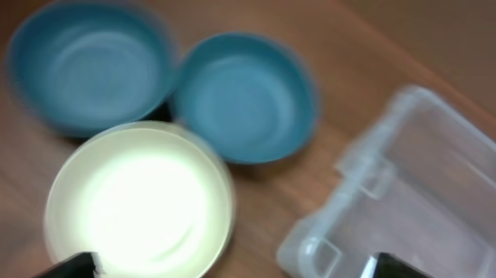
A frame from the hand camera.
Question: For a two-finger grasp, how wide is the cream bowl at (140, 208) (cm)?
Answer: 20.2 cm.

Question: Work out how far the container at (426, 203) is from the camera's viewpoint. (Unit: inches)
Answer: 18.1 in.

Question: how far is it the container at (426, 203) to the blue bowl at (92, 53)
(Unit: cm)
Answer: 55.6 cm.

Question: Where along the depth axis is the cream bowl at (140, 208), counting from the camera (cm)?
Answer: 37.3 cm.

